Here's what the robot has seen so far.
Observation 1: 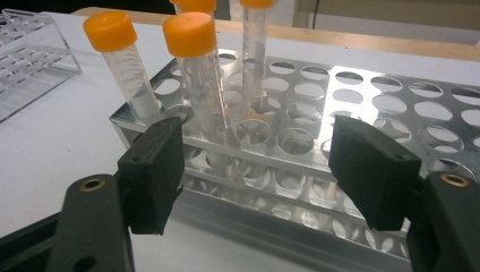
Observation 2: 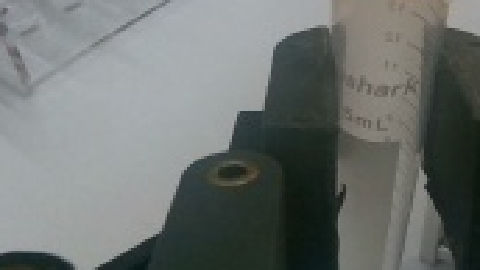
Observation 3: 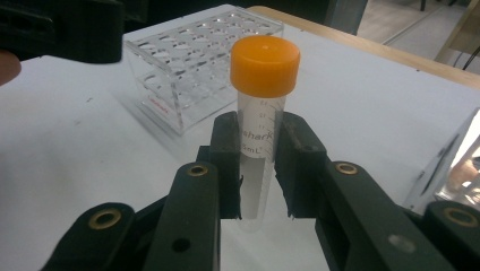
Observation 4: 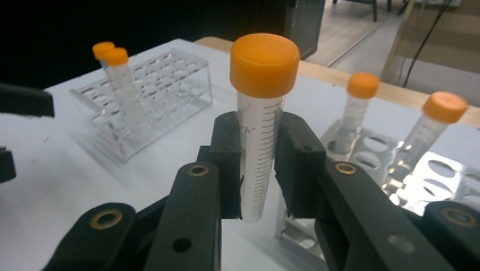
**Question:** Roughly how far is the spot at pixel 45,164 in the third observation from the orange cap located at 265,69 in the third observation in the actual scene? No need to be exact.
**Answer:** 25 cm

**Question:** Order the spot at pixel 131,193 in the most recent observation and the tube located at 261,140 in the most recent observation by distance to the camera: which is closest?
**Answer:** The tube located at 261,140 in the most recent observation

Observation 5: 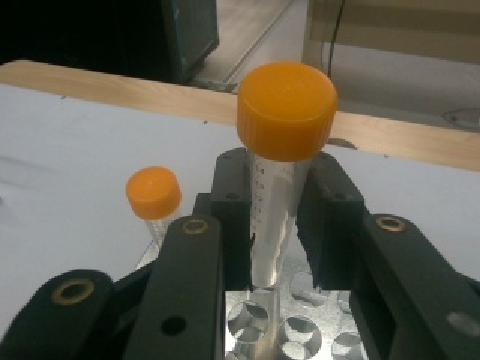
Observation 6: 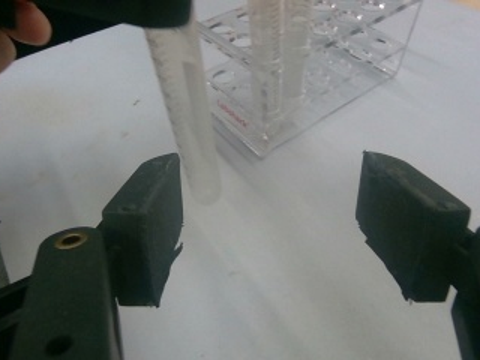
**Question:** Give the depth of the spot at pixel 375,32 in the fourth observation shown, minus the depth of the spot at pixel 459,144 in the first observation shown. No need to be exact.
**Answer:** 251 cm

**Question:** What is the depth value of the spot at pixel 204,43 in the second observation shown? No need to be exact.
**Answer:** 32 cm

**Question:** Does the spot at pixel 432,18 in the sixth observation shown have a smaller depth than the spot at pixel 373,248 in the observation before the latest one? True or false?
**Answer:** False

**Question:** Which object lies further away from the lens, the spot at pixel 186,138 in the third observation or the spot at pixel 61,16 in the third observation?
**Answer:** The spot at pixel 186,138 in the third observation

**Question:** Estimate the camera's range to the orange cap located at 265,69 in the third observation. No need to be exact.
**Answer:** 6 cm

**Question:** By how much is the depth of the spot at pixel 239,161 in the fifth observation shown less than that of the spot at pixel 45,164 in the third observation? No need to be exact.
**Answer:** 13 cm

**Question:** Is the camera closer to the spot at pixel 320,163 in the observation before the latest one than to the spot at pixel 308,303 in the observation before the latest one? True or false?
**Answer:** True

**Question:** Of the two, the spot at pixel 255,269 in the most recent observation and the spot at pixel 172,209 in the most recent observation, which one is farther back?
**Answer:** The spot at pixel 255,269 in the most recent observation

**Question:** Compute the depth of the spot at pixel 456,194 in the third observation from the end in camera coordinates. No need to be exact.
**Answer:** 16 cm

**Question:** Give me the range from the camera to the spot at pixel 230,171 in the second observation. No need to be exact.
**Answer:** 7 cm

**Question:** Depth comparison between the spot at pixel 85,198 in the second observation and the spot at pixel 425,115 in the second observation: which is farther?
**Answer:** The spot at pixel 85,198 in the second observation

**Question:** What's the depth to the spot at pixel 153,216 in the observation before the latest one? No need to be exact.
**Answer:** 13 cm

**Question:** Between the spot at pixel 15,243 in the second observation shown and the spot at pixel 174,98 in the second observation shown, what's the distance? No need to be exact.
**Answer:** 9 cm

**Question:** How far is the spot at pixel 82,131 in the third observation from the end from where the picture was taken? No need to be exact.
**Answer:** 34 cm

